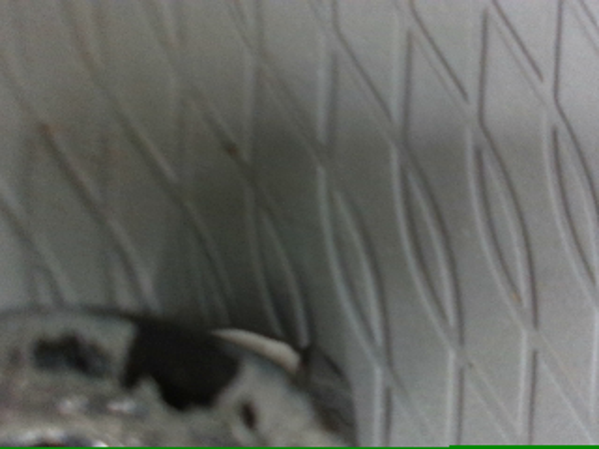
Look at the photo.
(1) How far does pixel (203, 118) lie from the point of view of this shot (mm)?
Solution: 74
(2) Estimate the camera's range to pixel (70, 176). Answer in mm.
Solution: 74
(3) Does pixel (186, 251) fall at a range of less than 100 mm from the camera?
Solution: yes
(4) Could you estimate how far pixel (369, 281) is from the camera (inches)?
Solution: 3.0
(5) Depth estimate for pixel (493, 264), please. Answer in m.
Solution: 0.076
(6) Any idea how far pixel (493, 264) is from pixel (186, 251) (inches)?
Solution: 1.6
